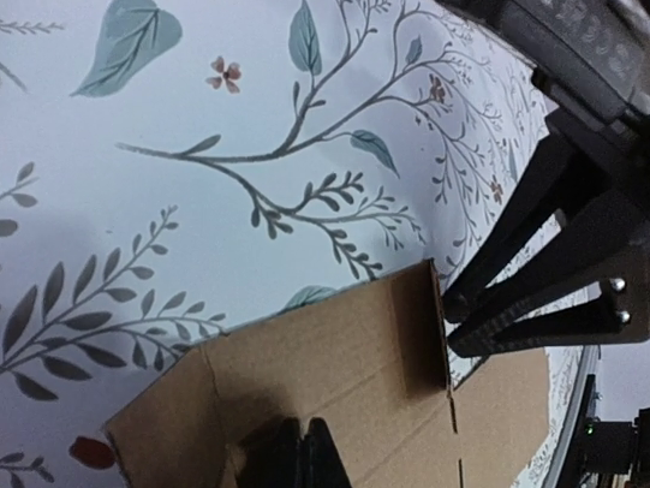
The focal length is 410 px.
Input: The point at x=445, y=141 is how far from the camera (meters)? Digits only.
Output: 0.183
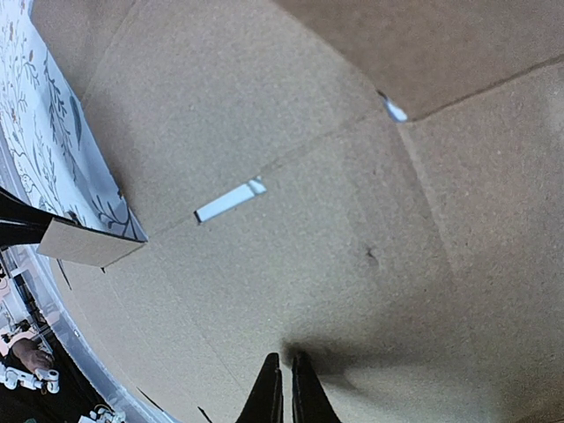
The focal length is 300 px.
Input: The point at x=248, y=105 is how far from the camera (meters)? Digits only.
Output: 0.069
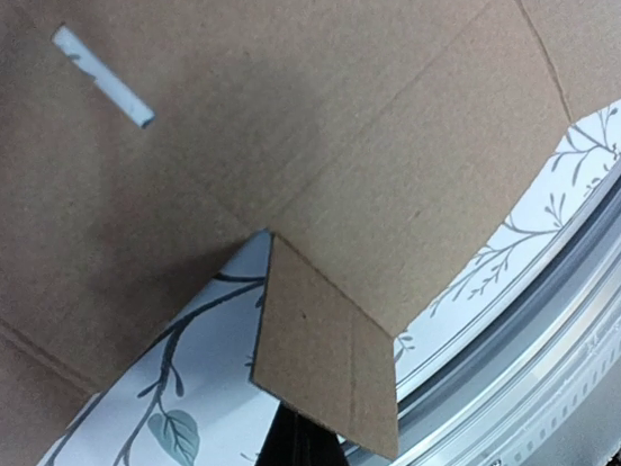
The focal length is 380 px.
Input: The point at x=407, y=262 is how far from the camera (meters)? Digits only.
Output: 0.110
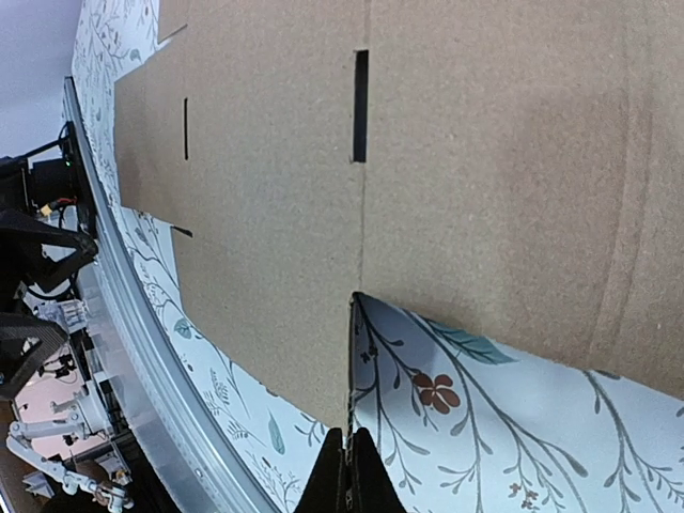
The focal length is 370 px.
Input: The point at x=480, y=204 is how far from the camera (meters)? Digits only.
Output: 0.076
